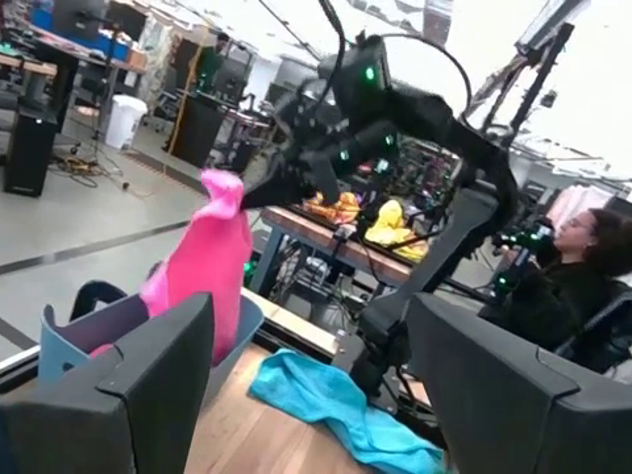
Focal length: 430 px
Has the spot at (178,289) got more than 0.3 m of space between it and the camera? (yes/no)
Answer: Yes
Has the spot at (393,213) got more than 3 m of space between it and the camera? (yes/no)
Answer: No
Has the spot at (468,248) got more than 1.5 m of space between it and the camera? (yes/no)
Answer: No
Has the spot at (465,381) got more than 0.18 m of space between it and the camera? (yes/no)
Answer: No
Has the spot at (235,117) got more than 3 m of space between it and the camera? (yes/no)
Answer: Yes
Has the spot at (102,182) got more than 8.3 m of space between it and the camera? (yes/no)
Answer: No
